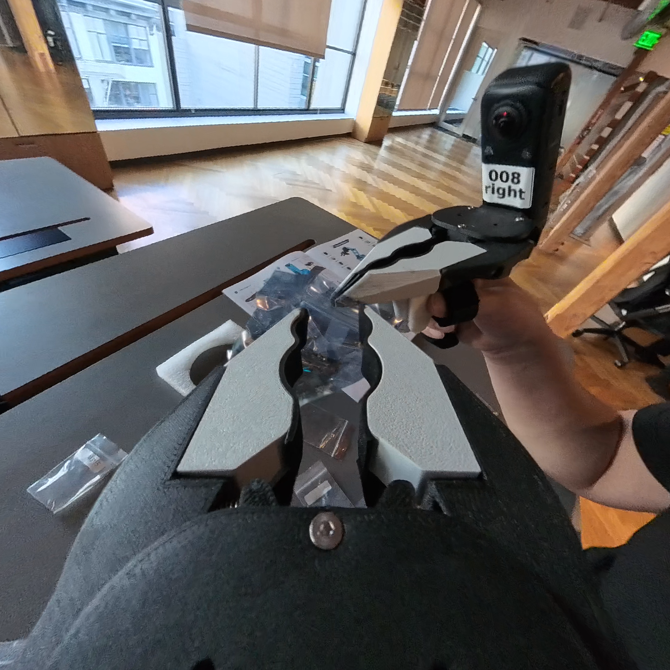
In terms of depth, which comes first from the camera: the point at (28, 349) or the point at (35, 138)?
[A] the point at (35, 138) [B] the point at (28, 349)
[B] the point at (28, 349)
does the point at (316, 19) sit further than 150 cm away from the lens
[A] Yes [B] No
[A] Yes
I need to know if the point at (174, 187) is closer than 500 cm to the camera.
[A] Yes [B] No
[A] Yes
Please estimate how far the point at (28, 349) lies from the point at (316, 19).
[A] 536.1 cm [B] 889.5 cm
[A] 536.1 cm
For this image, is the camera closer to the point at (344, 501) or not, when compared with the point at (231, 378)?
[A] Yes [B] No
[B] No
